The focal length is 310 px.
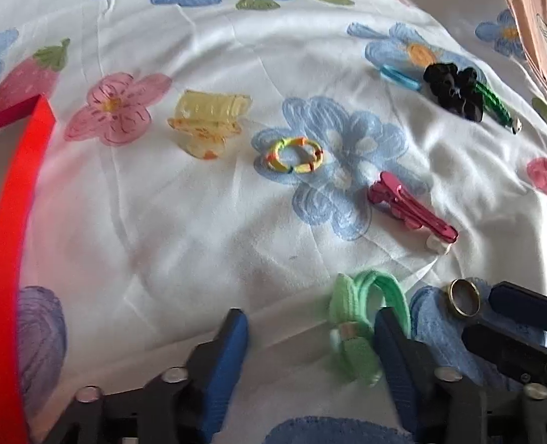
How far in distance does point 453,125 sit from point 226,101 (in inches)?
7.20

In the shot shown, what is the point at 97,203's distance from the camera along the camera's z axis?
152mm

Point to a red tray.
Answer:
(6,254)

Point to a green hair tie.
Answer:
(364, 325)

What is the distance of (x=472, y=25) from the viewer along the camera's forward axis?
0.433 m

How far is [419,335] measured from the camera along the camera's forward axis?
124 millimetres

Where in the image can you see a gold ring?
[466,297]

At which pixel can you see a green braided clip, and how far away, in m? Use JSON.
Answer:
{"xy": [500, 106], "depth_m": 0.252}

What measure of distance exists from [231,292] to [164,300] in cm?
3.1

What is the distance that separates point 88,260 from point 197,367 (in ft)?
0.296

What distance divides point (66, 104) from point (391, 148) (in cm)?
24.3

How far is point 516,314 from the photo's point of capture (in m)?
0.127

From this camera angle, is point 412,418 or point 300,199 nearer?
point 412,418

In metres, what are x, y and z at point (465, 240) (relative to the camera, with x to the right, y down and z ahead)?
(0.115, 0.011, 0.163)

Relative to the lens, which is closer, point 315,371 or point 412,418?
point 412,418

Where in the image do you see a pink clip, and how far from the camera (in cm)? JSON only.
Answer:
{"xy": [412, 207], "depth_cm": 16.5}

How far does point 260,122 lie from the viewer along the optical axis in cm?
19.1

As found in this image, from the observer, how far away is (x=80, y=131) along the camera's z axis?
0.177 m

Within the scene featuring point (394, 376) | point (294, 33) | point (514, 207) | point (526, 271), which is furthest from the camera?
point (294, 33)

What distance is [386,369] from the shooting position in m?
0.092

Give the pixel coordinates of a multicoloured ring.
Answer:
[293, 155]

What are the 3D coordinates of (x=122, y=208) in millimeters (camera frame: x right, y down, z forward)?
(-80, -8, 152)

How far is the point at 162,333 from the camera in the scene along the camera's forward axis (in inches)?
4.79
